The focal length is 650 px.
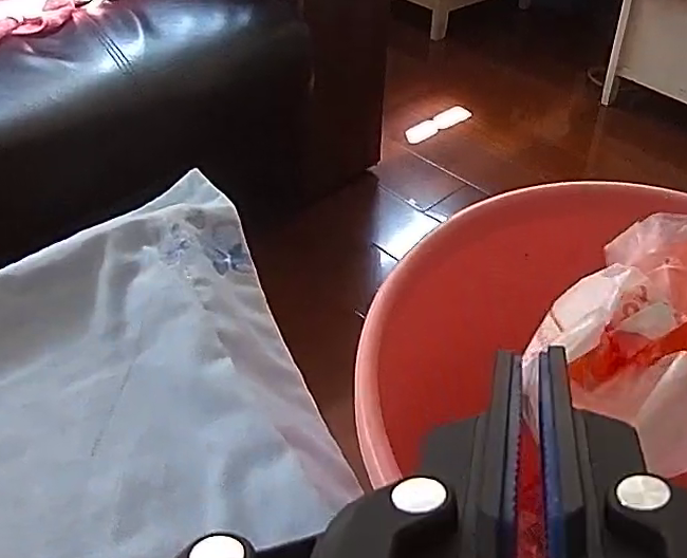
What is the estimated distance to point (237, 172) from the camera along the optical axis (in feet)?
3.14

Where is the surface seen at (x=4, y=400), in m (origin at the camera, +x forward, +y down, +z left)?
(0.250, 0.053, 0.149)

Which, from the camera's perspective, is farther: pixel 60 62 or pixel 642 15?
pixel 642 15

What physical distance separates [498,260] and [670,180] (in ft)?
3.56

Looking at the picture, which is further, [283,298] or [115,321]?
[283,298]

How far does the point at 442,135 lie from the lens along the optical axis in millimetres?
1308

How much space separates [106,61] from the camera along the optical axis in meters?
0.78

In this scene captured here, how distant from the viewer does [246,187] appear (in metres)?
0.99

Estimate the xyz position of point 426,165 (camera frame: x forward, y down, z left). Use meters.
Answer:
(1.225, -0.216, -0.156)

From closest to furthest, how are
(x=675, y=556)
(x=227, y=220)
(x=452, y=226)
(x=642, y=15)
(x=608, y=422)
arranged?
(x=675, y=556), (x=608, y=422), (x=452, y=226), (x=227, y=220), (x=642, y=15)

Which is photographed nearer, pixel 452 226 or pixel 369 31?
pixel 452 226

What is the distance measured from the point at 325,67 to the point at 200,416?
0.82m

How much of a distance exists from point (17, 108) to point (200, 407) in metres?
0.63

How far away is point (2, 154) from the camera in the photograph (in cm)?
68.9

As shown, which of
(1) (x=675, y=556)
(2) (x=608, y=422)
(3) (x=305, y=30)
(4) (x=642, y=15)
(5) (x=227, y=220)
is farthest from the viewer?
(4) (x=642, y=15)

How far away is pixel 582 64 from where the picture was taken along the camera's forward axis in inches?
61.87

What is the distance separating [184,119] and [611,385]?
0.79 m

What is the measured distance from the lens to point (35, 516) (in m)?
0.21

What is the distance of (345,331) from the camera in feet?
3.04

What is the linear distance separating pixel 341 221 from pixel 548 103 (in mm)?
645

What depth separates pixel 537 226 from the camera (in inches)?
11.10

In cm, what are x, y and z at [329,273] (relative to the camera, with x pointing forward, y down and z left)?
(101.5, -0.9, 2.2)

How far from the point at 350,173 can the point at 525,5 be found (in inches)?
44.28
